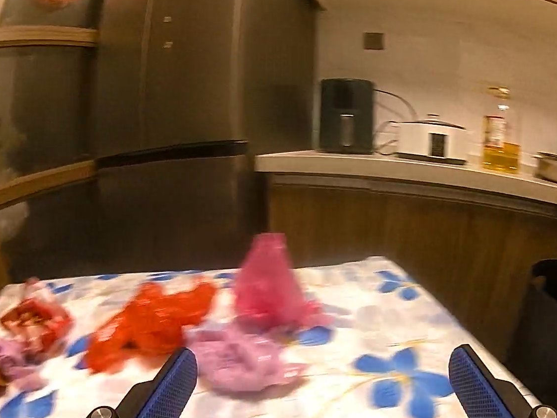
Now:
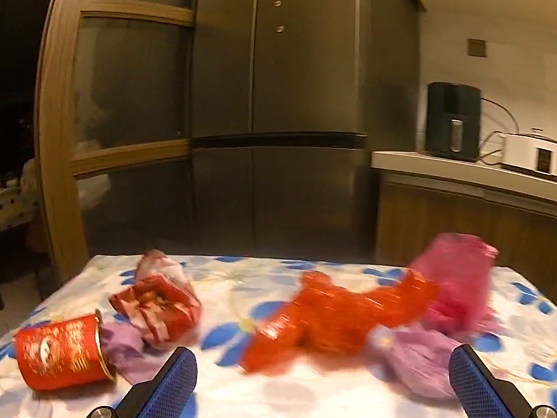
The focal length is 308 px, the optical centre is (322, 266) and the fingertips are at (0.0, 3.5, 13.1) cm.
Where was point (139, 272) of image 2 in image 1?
[20, 297]
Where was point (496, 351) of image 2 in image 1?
[319, 343]
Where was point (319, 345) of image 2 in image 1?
[139, 346]
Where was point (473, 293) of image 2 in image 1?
[278, 290]
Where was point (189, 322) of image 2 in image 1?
[56, 335]
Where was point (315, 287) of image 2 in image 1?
[140, 296]
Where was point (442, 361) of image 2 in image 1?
[234, 356]
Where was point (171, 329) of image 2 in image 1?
[43, 342]
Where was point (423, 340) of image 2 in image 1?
[219, 337]
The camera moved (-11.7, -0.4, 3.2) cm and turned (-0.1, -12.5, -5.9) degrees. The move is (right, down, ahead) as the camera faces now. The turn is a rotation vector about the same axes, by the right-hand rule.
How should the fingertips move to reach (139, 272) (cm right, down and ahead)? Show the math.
In image 1: (20, 297)
Lens distortion: too large to triangulate
Estimated depth ≈ 26.5 cm
Right of the camera ≈ -18.0 cm
Down from the camera ≈ 0.6 cm
Offset = (right, down, depth) − fingertips = (-18.0, 0.6, 26.5) − (0.0, 3.5, 13.1) = (-18.0, -2.9, 13.4) cm
Would the fingertips close on that exact spot? no
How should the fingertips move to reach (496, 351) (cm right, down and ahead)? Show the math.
In image 1: (319, 343)
Lens distortion: too large to triangulate
Estimated depth ≈ 26.4 cm
Right of the camera ≈ 17.4 cm
Down from the camera ≈ 8.4 cm
Offset = (right, down, depth) − fingertips = (17.4, 8.4, 26.4) − (0.0, 3.5, 13.1) = (17.4, 4.9, 13.3) cm
Would the fingertips close on that exact spot? no
